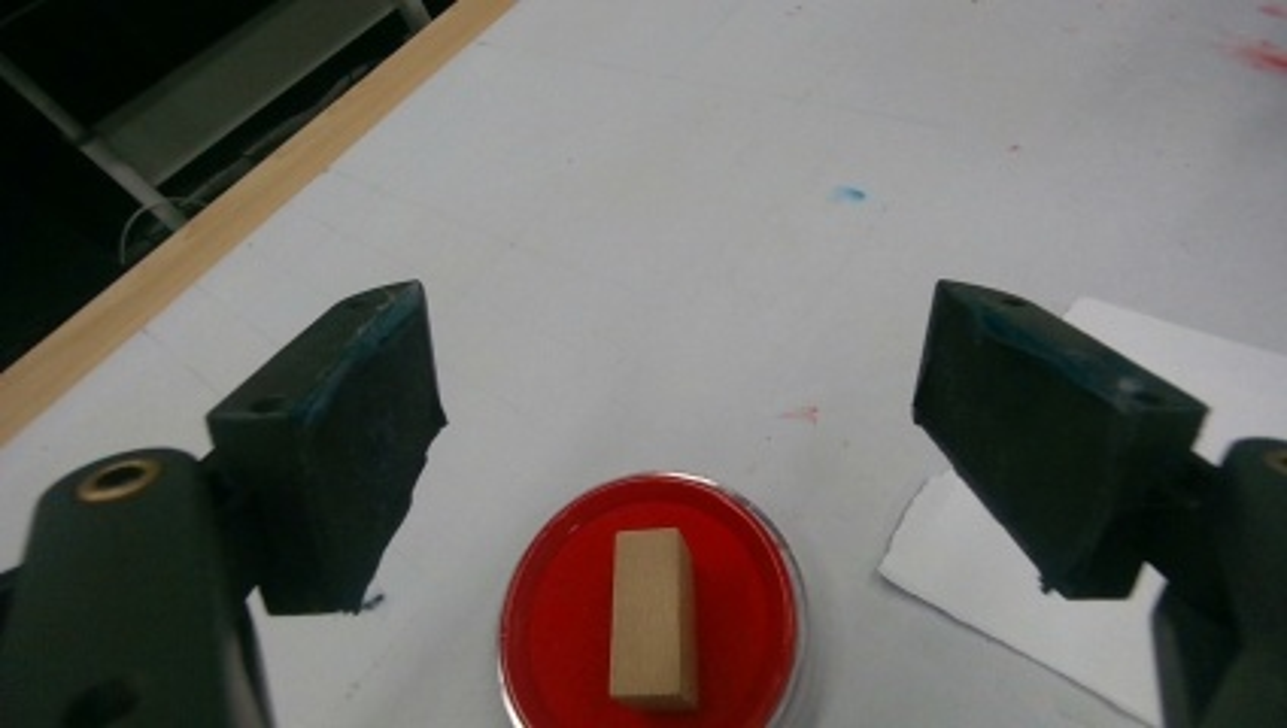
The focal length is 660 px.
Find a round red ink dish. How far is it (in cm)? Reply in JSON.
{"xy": [556, 614], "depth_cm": 17.0}
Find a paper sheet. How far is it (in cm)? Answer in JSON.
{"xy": [1088, 638], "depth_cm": 14.9}
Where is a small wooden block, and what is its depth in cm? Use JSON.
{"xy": [654, 614], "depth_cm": 13.9}
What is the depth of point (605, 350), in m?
0.234
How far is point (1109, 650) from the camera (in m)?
0.146
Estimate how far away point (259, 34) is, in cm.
139.8
